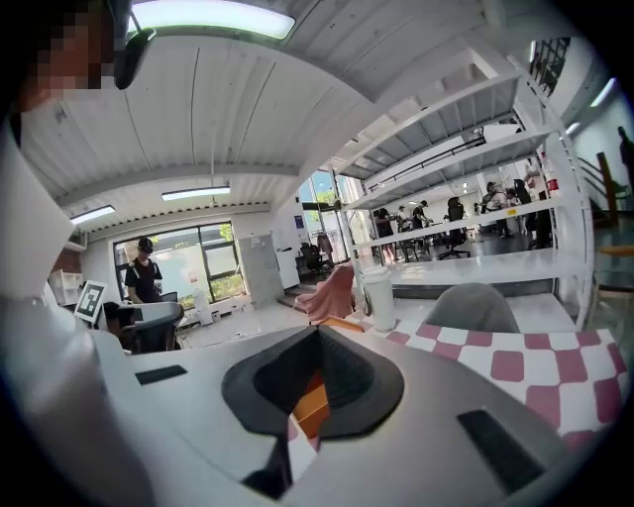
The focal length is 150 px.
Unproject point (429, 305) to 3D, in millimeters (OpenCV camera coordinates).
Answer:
(1268, 628, 1438)

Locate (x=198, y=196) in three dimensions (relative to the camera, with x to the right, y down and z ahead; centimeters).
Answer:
(-273.0, -123.7, 272.4)

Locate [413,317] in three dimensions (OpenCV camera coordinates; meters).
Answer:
(0.986, 0.695, 1.338)

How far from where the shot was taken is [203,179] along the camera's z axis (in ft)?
7.424

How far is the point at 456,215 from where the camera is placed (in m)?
1.970

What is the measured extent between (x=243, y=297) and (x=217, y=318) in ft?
2.749

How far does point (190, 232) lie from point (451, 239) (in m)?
5.967

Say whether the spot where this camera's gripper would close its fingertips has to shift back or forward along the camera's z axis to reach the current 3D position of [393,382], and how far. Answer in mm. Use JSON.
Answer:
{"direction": "back", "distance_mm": 43}

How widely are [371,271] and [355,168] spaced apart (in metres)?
1.495

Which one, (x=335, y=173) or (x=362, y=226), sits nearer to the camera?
(x=335, y=173)

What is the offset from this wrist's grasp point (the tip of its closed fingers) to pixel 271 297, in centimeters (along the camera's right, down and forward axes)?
(-125.0, 117.9, 365.3)

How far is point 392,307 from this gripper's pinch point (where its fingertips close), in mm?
393

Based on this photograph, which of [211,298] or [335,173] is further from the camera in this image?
[211,298]

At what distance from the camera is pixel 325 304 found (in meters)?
1.565

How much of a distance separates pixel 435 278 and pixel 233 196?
416.2 cm

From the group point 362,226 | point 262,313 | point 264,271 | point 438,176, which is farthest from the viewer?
point 362,226

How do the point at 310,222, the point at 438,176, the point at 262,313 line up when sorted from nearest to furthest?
the point at 438,176 < the point at 262,313 < the point at 310,222

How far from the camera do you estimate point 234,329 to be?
248.7cm

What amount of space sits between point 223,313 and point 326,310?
309.1 cm

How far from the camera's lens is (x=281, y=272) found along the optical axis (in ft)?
13.142

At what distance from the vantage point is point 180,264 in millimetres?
3064

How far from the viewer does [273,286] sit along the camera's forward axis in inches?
151.22

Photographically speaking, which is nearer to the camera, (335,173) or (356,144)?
(335,173)

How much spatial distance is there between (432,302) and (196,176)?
148.92 inches

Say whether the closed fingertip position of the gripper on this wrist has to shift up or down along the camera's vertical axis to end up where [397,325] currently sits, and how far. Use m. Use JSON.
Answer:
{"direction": "down", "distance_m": 0.186}

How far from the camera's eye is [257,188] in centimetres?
333.6

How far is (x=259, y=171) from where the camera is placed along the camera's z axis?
2.454 meters
